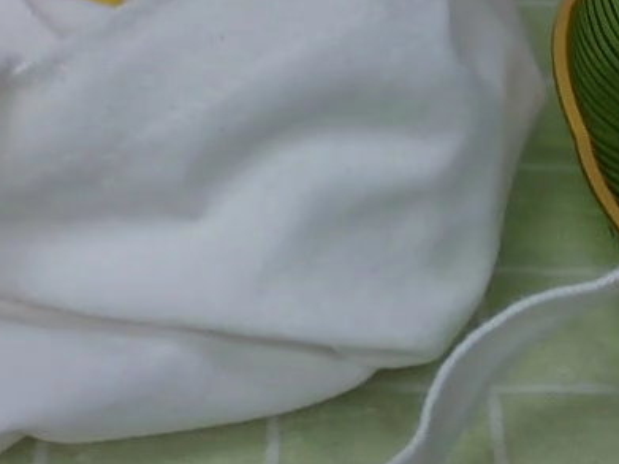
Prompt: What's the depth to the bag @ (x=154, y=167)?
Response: 248 millimetres, roughly.

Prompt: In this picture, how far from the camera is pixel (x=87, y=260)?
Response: About 255 millimetres from the camera.

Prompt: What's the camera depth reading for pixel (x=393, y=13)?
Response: 245 millimetres, roughly.

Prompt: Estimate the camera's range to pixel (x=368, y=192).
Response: 256 millimetres.

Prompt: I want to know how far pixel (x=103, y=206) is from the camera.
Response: About 251 millimetres.

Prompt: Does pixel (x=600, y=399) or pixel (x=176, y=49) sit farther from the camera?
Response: Pixel (x=600, y=399), it's more distant.

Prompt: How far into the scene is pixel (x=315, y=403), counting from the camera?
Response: About 282 millimetres from the camera.

